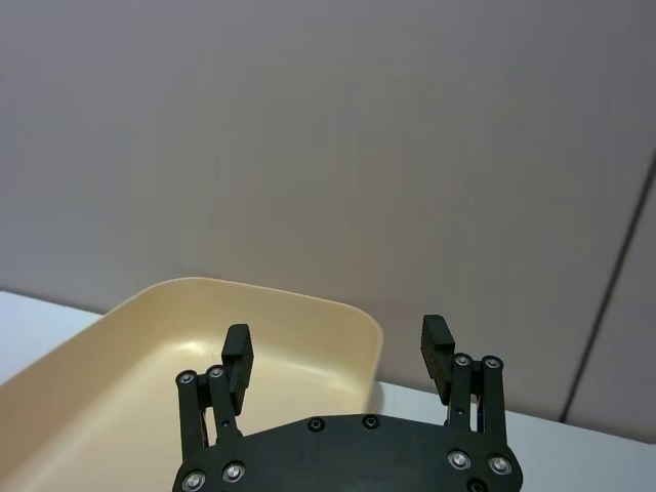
Compute the norm of the vector from the spot at pixel (191,133) to the spot at pixel (328,54). (Unit: millimeters) Tell me briefly.
=> About 145 mm, straight-line.
Compute the norm of the vector from the spot at pixel (587,127) to the spot at pixel (209,177). (Unit: millimeters) Tell me briefly.
=> About 308 mm, straight-line.
Compute the norm of the vector from the spot at pixel (298,278) to the spot at pixel (36,332). (Unit: millimeters) Tell me briefly.
=> About 339 mm, straight-line.
Given 48 mm, is the spot at pixel (449,444) nearer the camera than that? (yes/no)
=> No.
What's the range from the camera to the spot at pixel (587,127) (millimeters)? Tell me briefly.
=> Looks like 273 mm.
